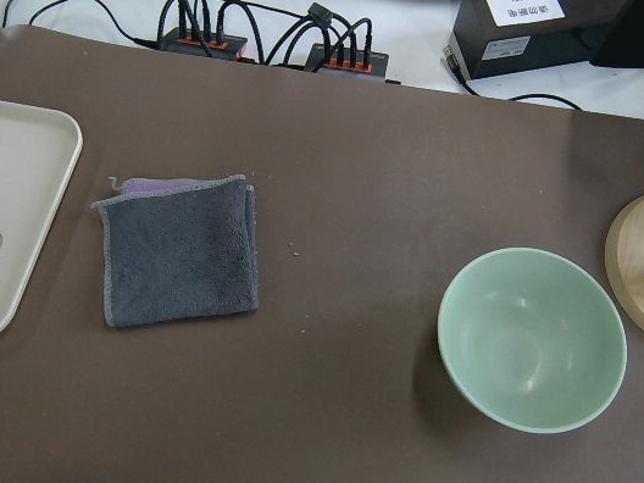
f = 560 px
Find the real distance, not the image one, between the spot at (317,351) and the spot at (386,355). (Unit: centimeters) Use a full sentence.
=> The 3D distance between the spot at (317,351) and the spot at (386,355) comes to 5.5 centimeters.
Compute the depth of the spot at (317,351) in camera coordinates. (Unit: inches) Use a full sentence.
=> The z-distance from the camera to the spot at (317,351) is 17.8 inches.
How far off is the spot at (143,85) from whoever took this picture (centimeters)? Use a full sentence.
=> The camera is separated from the spot at (143,85) by 55.0 centimeters.
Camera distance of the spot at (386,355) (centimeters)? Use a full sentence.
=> Measured from the camera, the spot at (386,355) is 45.3 centimeters away.
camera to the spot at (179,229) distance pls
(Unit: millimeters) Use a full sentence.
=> The estimated depth of the spot at (179,229) from the camera is 483 millimeters.
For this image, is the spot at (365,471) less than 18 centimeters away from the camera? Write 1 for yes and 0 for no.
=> 0
